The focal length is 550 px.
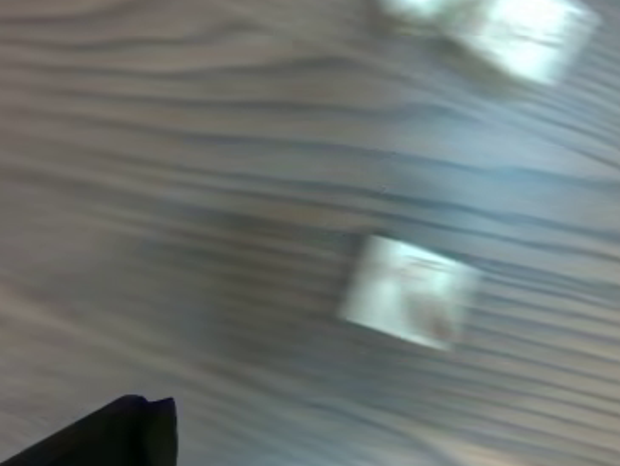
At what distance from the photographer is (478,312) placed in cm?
20.6

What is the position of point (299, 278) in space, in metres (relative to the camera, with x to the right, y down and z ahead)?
(-0.003, 0.017, 0.213)

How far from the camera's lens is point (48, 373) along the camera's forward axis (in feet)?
0.750

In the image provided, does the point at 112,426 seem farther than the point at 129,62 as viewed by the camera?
No

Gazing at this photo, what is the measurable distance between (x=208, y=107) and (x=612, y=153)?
0.498 feet

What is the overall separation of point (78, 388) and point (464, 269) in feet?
0.508

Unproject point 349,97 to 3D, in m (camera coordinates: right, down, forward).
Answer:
(0.015, -0.050, 0.203)

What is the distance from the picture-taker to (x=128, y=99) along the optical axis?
0.213 metres

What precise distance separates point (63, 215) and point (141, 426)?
0.141 metres

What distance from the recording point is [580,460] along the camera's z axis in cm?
20.8

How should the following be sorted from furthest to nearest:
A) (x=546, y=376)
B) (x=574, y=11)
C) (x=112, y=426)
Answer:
(x=546, y=376)
(x=574, y=11)
(x=112, y=426)

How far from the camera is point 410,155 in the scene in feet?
0.665

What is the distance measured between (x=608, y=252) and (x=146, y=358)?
182mm

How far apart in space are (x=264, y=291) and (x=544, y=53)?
0.135m

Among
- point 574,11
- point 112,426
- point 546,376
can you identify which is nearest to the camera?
point 112,426

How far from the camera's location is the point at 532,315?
20.4 centimetres

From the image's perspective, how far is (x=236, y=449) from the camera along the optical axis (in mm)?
224

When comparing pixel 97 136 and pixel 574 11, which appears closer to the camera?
pixel 574 11

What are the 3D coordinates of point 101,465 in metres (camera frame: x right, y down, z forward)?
(-0.031, 0.035, 0.089)

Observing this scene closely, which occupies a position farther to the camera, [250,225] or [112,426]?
[250,225]

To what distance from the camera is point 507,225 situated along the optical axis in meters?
0.201

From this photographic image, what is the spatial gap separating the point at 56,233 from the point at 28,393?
6.3 cm

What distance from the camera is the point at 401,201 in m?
0.205
